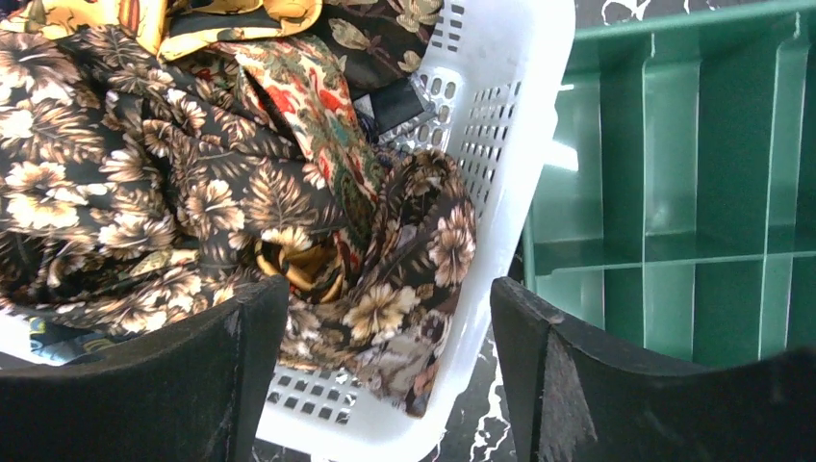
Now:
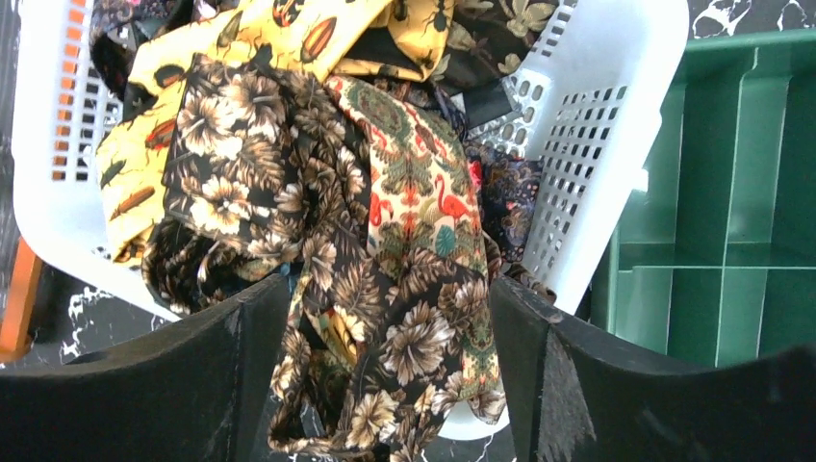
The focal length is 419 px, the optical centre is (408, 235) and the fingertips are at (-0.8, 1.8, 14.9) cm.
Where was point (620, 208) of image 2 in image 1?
[524, 210]
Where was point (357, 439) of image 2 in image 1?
out of view
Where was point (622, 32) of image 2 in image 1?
[514, 23]
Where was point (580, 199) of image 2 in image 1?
[485, 207]
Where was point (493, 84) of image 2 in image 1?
[400, 84]
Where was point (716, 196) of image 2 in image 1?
[633, 189]
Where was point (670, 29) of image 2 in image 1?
[554, 20]
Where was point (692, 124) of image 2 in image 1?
[606, 114]
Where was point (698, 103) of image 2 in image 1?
[609, 93]
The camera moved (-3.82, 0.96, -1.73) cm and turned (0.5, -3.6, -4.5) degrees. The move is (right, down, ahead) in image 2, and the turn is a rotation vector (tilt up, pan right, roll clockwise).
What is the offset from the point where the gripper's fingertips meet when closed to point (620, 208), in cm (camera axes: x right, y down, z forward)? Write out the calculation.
Same point in image 1: (524, 210)
Lens distortion: small
With the camera's turn undone = (524, 210) rotated by (-0.5, 3.6, 4.5) degrees = (554, 224)
Disparity in x = 554 - 620 = -66 px
Pixels from centre = 554 - 408 = 146 px
Depth = (focal length * move right - pixels from centre * move ahead) / disparity = (419 * (-3.82) - 146 * (-1.73)) / (-66) = (-1600.58 - (-252.58)) / (-66) = -1348 / (-66) = 20.4 cm
Right of the camera = (x - centre x) * depth / focal length = (620 - 408) * 20.4 / 419 = 10.3 cm
Down from the camera = (y - centre y) * depth / focal length = (208 - 235) * 20.4 / 419 = -1.3 cm
From the fingertips = (right, down, depth) - fingertips = (10.3, -1.3, 20.4) - (-0.8, 1.8, 14.9) = (11.1, -3.1, 5.5) cm
Would the fingertips close on that exact spot? no
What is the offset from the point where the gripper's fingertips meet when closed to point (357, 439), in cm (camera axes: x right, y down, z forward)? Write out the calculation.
Same point in image 1: out of view, so can't triangulate
Estimated depth ~ 16.0 cm
Right of the camera = (x - centre x) * depth / focal length = (357 - 408) * 16.0 / 419 = -1.9 cm
Down from the camera = (y - centre y) * depth / focal length = (439 - 235) * 16.0 / 419 = 7.8 cm
From the fingertips = (right, down, depth) - fingertips = (-1.9, 7.8, 16.0) - (-0.8, 1.8, 14.9) = (-1.1, 6.0, 1.1) cm
Would the fingertips close on that exact spot? no
